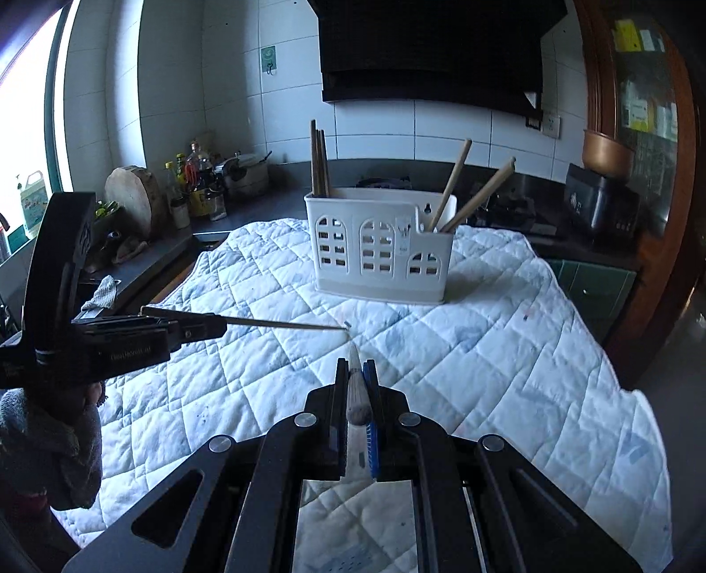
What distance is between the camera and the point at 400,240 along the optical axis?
332 mm

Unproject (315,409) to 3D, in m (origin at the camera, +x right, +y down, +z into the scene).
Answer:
(-0.013, 0.041, 0.085)

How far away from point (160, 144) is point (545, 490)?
1.283m

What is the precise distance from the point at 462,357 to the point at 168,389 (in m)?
0.349

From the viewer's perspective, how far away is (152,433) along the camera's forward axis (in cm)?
19.8

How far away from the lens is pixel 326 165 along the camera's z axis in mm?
369

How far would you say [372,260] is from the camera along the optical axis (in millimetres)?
356

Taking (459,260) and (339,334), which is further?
(459,260)

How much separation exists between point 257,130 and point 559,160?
1.394 meters

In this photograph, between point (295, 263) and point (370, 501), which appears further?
point (295, 263)

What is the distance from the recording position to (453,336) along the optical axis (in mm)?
318

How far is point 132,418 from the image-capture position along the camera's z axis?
0.210m

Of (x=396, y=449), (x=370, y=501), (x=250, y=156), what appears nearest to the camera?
(x=396, y=449)

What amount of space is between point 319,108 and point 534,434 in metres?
1.235

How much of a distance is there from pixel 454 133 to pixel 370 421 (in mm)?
1182

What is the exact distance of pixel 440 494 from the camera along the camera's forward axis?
0.157 ft

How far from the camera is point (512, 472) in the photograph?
0.052 m

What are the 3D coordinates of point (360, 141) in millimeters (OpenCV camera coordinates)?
(34, -614, 1042)

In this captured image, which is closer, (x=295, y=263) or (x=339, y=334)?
(x=339, y=334)

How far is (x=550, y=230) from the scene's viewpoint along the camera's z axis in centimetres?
69.6

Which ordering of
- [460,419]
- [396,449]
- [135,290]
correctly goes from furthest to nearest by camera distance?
[135,290], [460,419], [396,449]

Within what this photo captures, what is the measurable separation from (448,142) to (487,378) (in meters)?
1.036

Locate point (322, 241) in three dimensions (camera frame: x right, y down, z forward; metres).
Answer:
(-0.041, -0.062, 0.365)
